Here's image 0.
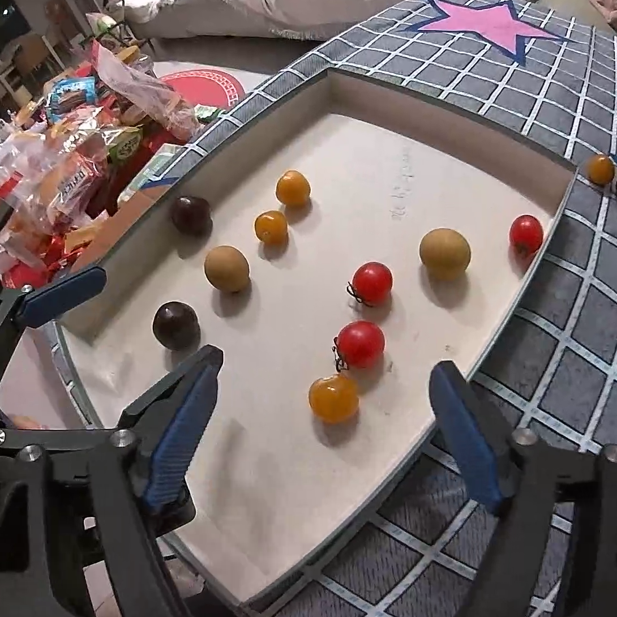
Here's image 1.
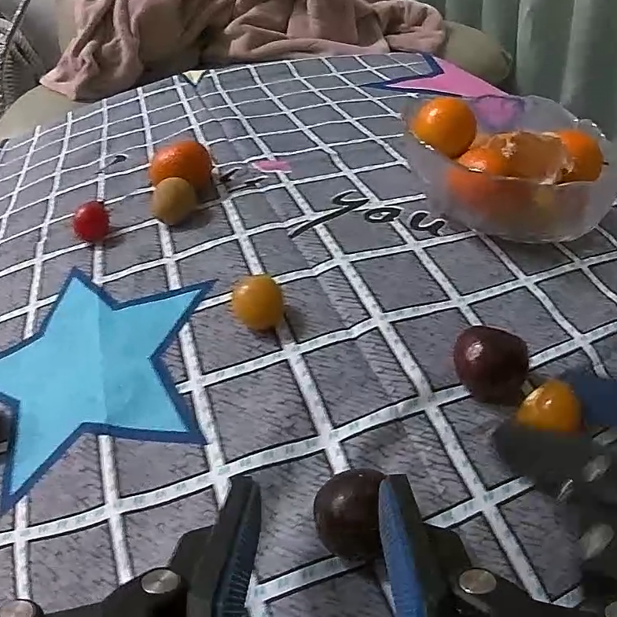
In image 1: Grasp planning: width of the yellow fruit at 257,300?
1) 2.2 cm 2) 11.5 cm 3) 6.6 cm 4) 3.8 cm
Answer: 1
